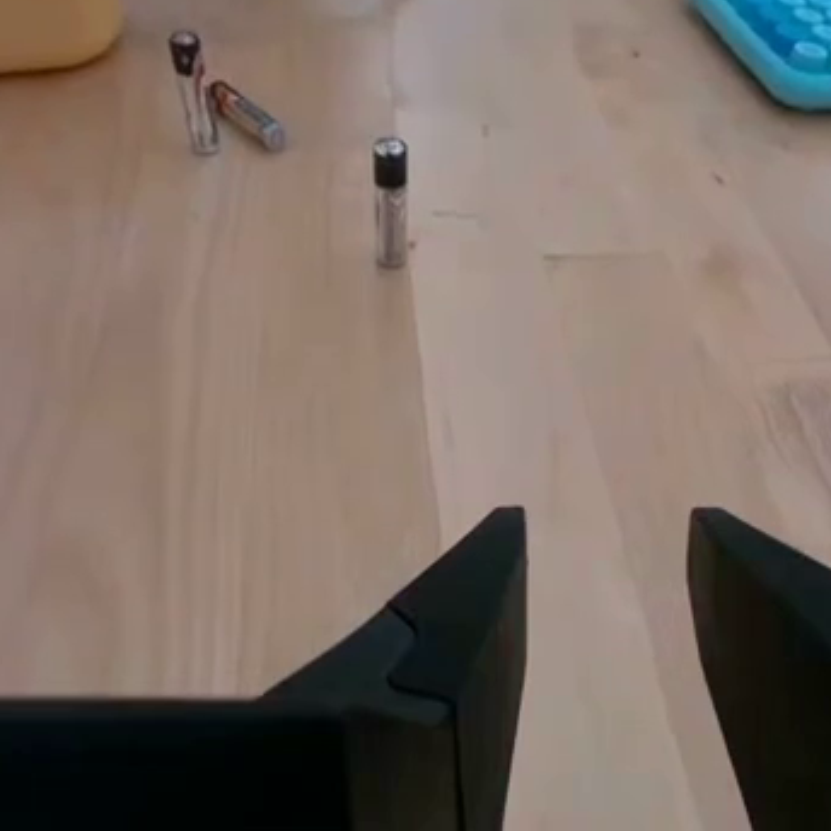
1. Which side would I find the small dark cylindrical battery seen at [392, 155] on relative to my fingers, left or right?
left
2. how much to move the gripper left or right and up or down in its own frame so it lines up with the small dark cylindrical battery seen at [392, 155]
0.054 m left / 0.042 m up
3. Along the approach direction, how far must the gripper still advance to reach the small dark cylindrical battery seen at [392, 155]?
about 0.152 m
